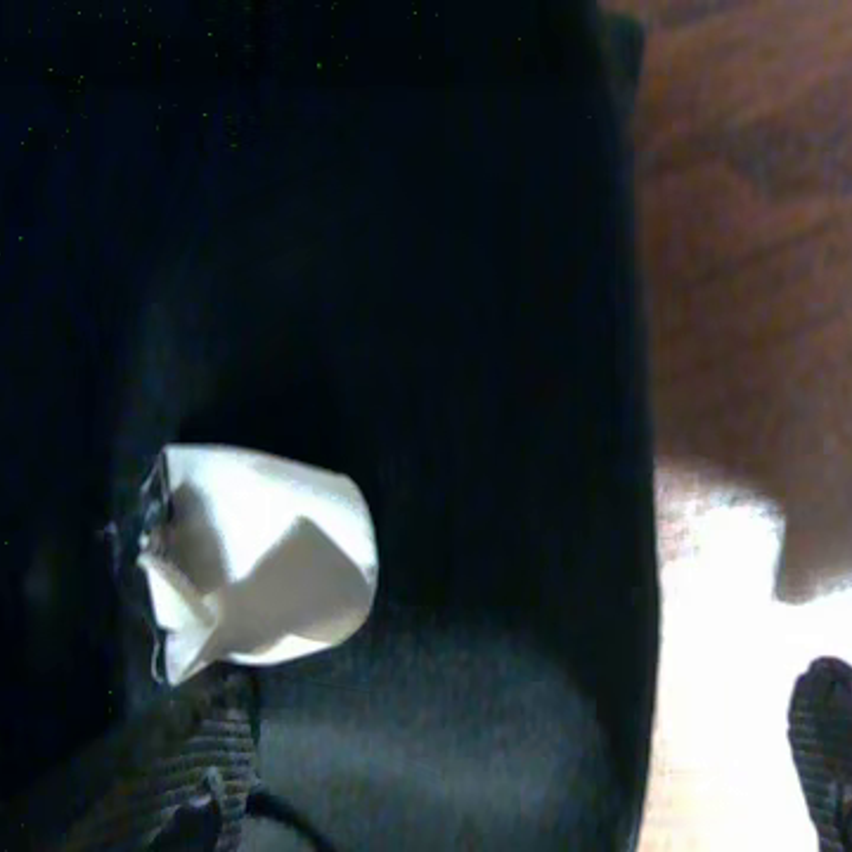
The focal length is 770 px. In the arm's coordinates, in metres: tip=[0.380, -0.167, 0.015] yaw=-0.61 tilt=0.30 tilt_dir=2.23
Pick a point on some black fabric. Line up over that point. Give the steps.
Black fabric: pixel (138, 235)
Where the gripper would land: (553, 623)
Gap right in the picture ≈ -0.062 m
Gap up in the picture ≈ 0.051 m
Picture right, in the arm's axes = (cos(yaw), sin(yaw)) = (cos(-0.61), sin(-0.61)) = (0.820, -0.573)
Picture up, in the arm's axes = (-sin(yaw), cos(yaw)) = (0.573, 0.820)
Move = gap right · picture right + gap up · picture up = -0.062 · (0.820, -0.573) + 0.051 · (0.573, 0.820) = (-0.022, 0.077) m
Goal = tip + move = (0.380, -0.167) + (-0.022, 0.077) = (0.358, -0.090) m
Length of the move = √((-0.022)² + 0.077²) = 0.080 m
Lined up already (within 0.02 m)? 0.080 ≥ 0.02, so no
